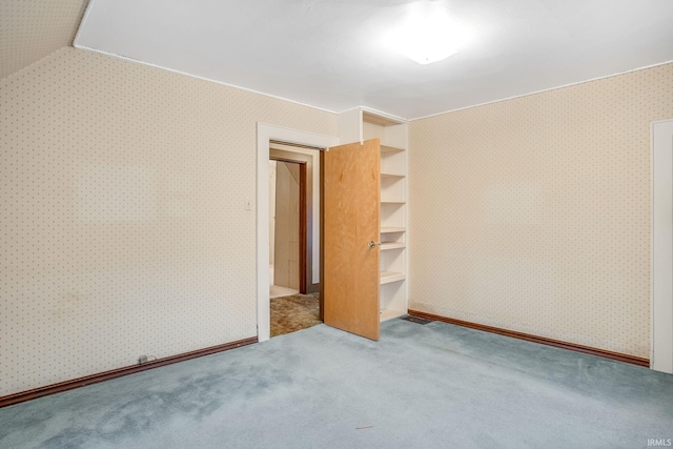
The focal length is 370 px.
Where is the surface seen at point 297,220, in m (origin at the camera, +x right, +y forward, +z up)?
(-0.65, 6.07, 0.07)

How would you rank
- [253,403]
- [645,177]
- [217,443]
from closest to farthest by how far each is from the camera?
1. [217,443]
2. [253,403]
3. [645,177]

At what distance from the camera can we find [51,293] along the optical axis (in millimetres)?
2463

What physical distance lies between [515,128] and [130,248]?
3.63 meters

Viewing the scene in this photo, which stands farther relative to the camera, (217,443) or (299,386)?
(299,386)

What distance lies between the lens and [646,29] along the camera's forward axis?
7.52 feet

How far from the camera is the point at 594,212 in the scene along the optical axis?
318 cm

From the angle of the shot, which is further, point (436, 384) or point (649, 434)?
point (436, 384)

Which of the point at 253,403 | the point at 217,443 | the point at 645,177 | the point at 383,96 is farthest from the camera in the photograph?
the point at 383,96

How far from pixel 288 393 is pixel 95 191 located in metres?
1.96

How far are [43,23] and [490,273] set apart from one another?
4.05 m

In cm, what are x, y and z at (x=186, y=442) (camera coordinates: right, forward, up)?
(-79, 195, -115)

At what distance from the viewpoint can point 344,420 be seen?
216cm

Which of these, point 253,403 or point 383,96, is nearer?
point 253,403

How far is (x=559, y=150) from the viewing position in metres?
3.38

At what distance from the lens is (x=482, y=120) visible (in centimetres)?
391

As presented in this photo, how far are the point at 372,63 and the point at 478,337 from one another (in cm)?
274

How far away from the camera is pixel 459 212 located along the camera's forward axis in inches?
162

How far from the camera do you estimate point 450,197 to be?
13.8 feet

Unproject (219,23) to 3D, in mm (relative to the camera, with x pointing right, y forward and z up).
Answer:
(-704, 2219, 1207)

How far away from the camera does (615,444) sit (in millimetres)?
1920

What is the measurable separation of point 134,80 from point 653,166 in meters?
4.07

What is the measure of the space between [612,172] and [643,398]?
1.74 m
